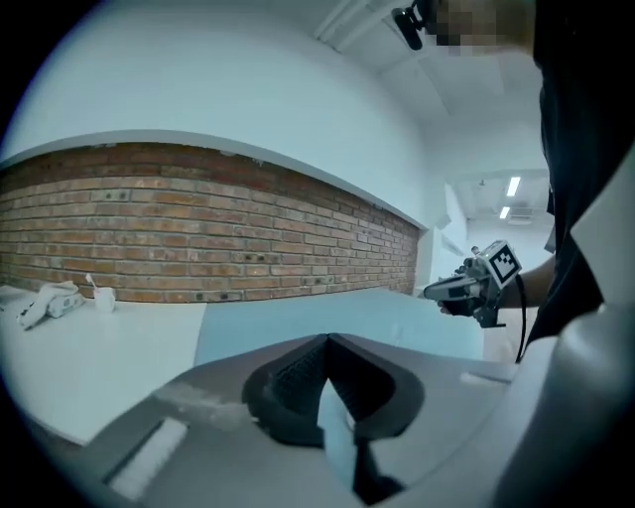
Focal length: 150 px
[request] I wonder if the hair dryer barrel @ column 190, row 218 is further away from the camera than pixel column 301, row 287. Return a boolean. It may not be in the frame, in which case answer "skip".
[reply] skip
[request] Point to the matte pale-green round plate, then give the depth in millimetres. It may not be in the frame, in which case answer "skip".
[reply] skip
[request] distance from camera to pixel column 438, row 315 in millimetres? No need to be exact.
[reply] 625
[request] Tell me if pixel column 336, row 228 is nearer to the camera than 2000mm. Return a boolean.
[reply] True
